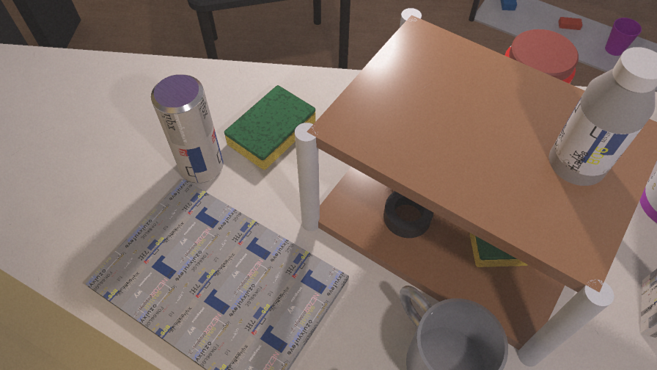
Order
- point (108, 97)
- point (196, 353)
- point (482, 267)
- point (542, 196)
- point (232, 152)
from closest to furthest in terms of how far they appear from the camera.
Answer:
point (542, 196) < point (196, 353) < point (482, 267) < point (232, 152) < point (108, 97)

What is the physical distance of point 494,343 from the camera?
19.47 inches

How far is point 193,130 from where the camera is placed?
565 mm

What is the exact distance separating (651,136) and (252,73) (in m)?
0.484

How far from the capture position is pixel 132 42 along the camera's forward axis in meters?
1.936

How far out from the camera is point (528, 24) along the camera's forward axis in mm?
1982

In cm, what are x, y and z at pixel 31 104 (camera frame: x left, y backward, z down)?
(38.9, -71.3, -10.5)

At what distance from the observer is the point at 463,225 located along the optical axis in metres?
0.440

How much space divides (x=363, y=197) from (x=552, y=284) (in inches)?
8.65

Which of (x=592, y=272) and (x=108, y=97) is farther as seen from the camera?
(x=108, y=97)

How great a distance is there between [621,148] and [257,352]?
0.367 m

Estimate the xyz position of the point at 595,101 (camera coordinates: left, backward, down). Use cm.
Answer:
(-19.1, -38.9, -5.9)

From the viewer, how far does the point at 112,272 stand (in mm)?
575

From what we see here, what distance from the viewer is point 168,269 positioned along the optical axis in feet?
1.893

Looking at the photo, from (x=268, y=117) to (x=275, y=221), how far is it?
135 mm

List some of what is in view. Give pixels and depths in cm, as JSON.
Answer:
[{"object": "book", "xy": [218, 284], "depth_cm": 56.8}, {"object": "mug", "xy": [453, 335], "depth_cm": 54.5}, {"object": "sponge", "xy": [269, 126], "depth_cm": 66.1}]

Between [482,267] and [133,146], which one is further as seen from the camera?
[133,146]

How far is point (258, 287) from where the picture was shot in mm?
566
